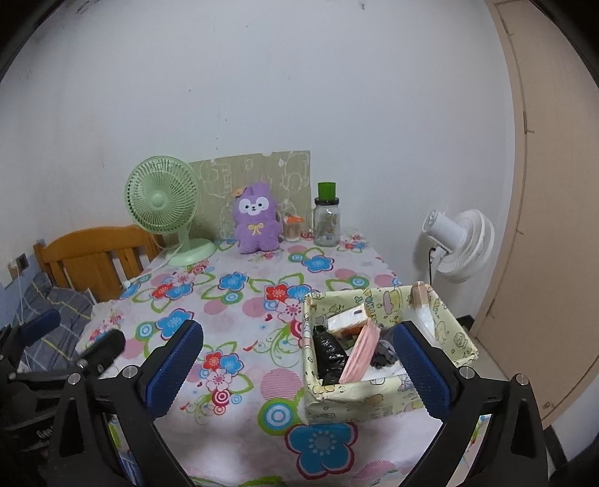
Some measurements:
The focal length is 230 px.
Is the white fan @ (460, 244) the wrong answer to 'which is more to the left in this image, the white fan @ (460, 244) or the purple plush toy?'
yes
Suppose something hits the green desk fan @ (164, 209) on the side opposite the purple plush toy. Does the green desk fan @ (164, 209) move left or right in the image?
right
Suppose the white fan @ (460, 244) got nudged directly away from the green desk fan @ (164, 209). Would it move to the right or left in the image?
right
